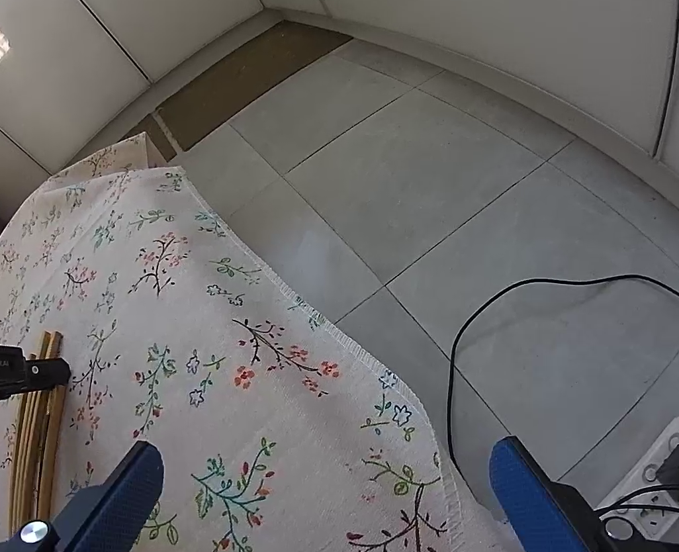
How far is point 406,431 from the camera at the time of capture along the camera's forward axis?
16.6 centimetres

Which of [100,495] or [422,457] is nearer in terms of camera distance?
[100,495]

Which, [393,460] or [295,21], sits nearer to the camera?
[393,460]

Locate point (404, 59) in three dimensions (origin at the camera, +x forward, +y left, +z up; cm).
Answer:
(74.8, -13.2, 44.9)

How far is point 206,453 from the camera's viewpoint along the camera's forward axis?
0.167 meters

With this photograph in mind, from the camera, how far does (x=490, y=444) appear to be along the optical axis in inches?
13.97

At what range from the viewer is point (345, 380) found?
190mm

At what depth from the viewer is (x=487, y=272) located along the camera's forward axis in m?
0.451

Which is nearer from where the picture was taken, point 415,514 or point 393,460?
point 415,514

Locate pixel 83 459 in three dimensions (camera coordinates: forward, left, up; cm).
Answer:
(19.2, 15.6, -10.6)

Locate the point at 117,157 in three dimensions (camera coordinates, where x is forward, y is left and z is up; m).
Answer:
(0.494, 0.305, 0.176)

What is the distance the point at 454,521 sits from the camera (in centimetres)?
12.3

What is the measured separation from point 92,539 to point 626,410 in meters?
0.431

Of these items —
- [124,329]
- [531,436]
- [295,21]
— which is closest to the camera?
[124,329]

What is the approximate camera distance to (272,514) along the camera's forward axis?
0.464ft

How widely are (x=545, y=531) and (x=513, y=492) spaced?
1.9 centimetres

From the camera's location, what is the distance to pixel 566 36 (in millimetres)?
350

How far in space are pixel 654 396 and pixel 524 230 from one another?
247mm

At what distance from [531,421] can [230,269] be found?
31.1 cm

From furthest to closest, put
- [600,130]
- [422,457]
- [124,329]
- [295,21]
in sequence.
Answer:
1. [295,21]
2. [600,130]
3. [124,329]
4. [422,457]

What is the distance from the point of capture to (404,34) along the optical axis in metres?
0.645

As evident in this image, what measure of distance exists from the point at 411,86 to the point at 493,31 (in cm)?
24.8

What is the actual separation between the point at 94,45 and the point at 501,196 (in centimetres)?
106.2
